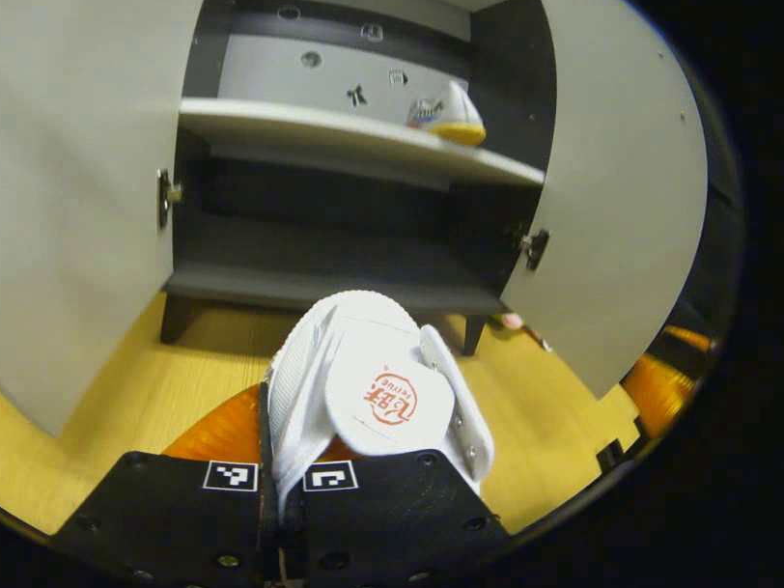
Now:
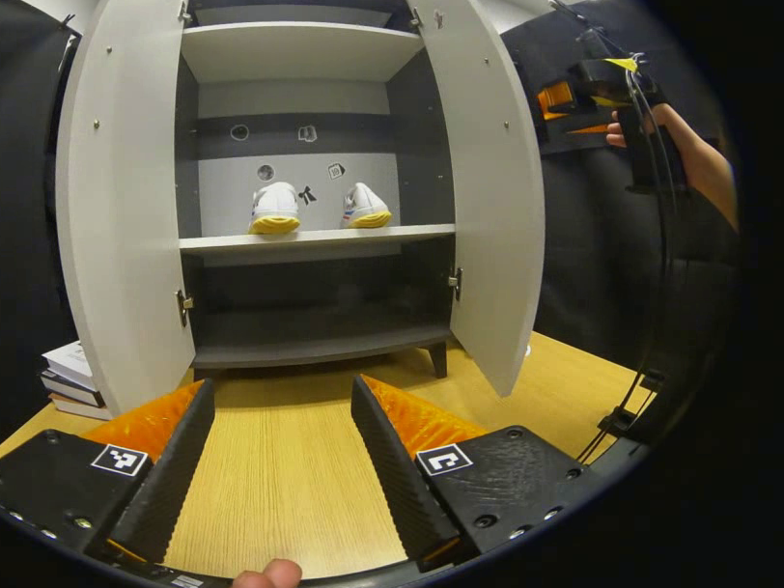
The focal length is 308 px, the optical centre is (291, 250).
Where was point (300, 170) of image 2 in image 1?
[355, 67]
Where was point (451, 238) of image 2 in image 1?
[533, 189]
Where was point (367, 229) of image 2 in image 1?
[452, 142]
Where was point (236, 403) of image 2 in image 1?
[212, 346]
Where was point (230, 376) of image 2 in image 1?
[212, 307]
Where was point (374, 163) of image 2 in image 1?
[444, 84]
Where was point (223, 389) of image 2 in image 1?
[199, 325]
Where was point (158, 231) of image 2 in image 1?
[153, 87]
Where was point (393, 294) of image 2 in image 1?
[427, 241]
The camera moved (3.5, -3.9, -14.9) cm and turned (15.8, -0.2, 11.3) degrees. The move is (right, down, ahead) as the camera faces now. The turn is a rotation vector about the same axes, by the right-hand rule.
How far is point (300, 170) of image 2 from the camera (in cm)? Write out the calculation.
Same point in image 1: (355, 67)
Lens distortion: too large to triangulate
Depth ≈ 69.9 cm
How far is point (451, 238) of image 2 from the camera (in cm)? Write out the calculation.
Same point in image 1: (533, 189)
Lens distortion: too large to triangulate
Depth ≈ 49.6 cm
